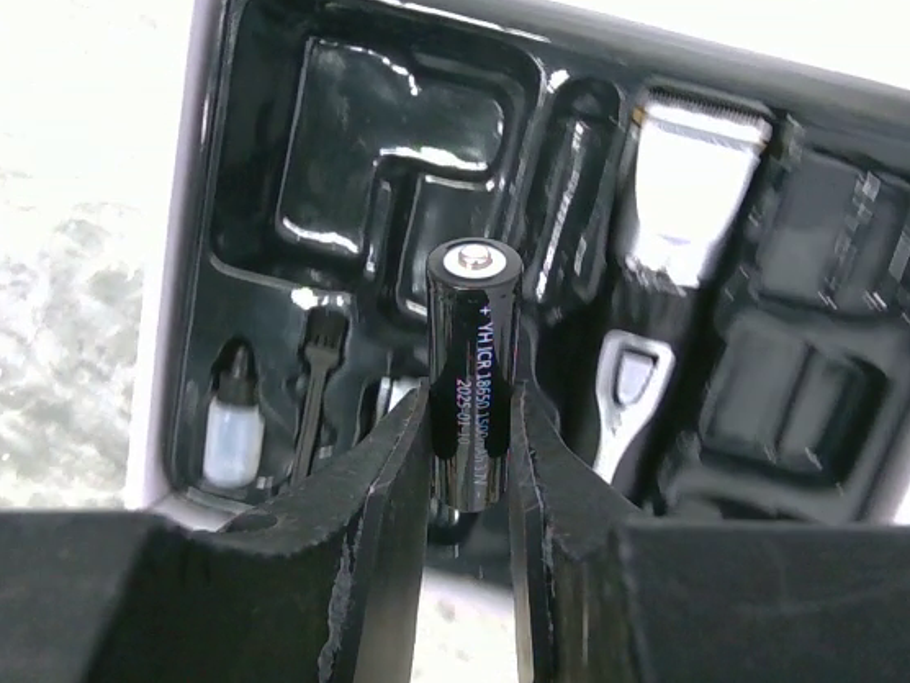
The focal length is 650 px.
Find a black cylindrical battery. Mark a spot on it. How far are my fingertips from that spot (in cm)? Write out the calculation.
Where the fingertips would meet: at (470, 406), depth: about 14.9 cm
Black cylindrical battery: at (472, 272), depth: about 12.1 cm
Ahead = object depth - fingertip depth = 12.1 - 14.9 = -2.8 cm
Right of the fingertips: about 0.1 cm
Down from the fingertips: about -2.8 cm
Total distance = sqrt(ahead^2 + right^2 + down^2) = sqrt((-2.8)^2 + 0.1^2 + (-2.8)^2) = 4.0 cm
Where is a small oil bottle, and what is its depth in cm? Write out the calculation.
Position in the image: (236, 420)
Edges: (209, 415), (262, 420)
Span in the image = sqrt((262 - 209)^2 + (420 - 415)^2) = 53 px
Actual span: about 2.1 cm
Distance = focal length * actual span / span in the image = 650 * 2.1 / 53 = 25.8 cm
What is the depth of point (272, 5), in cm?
21.1
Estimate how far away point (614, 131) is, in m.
0.208
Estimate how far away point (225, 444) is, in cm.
24.4
